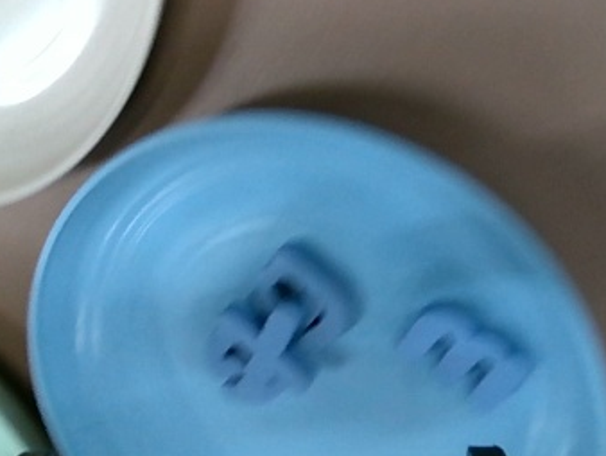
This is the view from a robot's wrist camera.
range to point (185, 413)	28.0 cm.
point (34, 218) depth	28.3 cm.
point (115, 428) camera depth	27.9 cm.
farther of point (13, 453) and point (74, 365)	Point (13, 453).
